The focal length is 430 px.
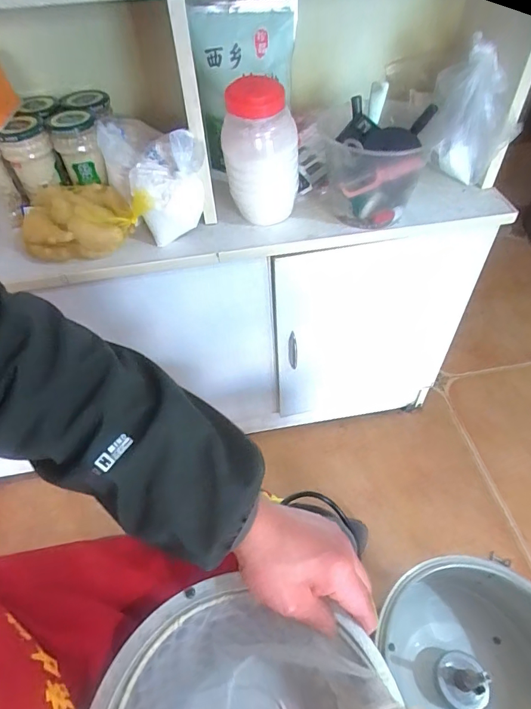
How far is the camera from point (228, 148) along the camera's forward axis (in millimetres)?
594

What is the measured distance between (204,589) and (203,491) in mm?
106

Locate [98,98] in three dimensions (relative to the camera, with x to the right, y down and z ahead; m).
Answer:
(-0.268, -0.411, 0.691)

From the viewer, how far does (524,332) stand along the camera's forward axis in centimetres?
133.3

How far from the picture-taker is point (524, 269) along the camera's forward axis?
140.8 cm

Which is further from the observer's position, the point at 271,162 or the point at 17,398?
the point at 271,162

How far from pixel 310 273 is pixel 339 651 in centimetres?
52.8

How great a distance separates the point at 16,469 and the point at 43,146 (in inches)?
30.58

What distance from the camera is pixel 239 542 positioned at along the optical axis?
31.5 cm

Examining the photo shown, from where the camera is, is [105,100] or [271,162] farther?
[105,100]

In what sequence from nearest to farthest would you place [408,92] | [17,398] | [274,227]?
[17,398] < [274,227] < [408,92]

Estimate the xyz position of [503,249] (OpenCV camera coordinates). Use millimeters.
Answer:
(817, -359, 1468)

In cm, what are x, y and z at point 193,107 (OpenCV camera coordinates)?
(-9.1, -31.1, 54.1)

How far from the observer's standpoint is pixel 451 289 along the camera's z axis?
0.804 m

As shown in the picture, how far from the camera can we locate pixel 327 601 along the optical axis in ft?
1.079

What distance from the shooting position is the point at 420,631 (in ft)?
2.014

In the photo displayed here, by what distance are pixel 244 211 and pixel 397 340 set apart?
43.6 cm

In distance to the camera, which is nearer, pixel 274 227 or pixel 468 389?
pixel 274 227

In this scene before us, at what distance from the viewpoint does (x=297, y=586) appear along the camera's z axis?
31.6cm

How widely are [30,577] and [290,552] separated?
0.237 meters

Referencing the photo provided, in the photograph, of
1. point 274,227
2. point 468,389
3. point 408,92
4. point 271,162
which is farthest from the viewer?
point 468,389

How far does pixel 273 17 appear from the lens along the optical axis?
2.218 feet

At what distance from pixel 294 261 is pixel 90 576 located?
498mm
